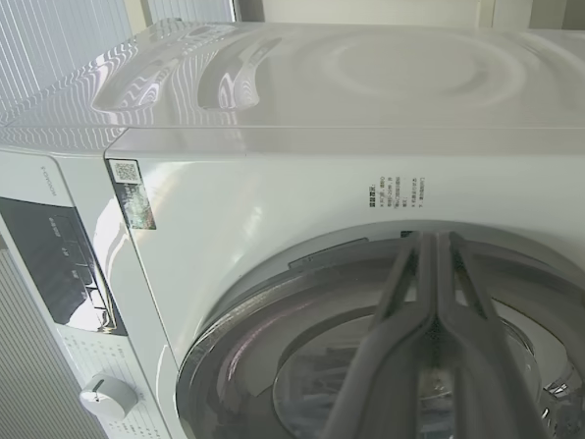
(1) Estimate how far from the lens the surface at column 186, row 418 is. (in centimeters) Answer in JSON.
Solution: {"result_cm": 49.3}
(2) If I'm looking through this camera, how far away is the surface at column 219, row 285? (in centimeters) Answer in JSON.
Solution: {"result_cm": 46.5}
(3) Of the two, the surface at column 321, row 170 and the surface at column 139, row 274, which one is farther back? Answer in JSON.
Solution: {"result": "surface at column 139, row 274"}
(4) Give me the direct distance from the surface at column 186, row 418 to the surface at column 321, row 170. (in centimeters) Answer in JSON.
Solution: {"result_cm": 27.4}
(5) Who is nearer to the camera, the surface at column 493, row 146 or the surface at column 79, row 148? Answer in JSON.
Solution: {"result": "surface at column 493, row 146"}
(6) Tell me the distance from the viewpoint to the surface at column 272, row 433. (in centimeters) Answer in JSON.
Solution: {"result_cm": 54.7}
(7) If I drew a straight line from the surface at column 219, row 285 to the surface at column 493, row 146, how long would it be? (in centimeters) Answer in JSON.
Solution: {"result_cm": 27.2}
